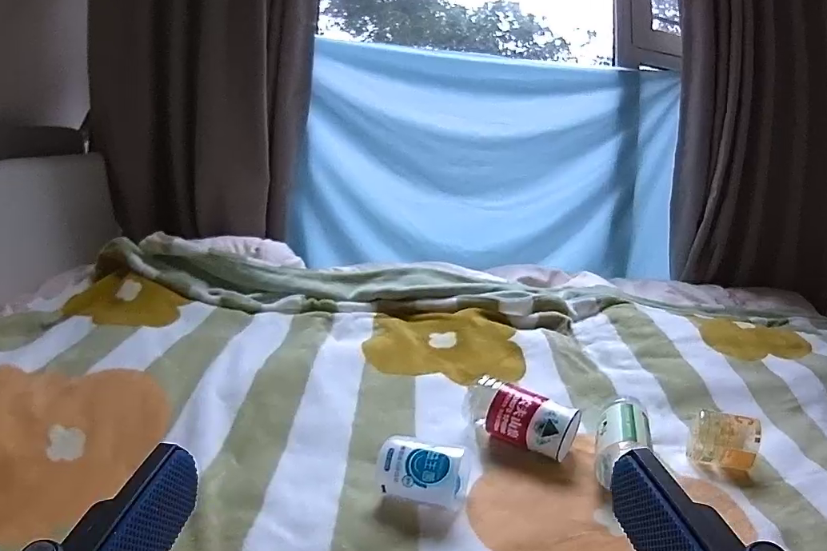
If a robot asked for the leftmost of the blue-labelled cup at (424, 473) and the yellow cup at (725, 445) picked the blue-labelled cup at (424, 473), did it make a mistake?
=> No.
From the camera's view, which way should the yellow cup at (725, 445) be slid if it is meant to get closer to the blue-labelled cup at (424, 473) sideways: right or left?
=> Left.
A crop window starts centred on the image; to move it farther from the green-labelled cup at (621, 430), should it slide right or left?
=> Left.
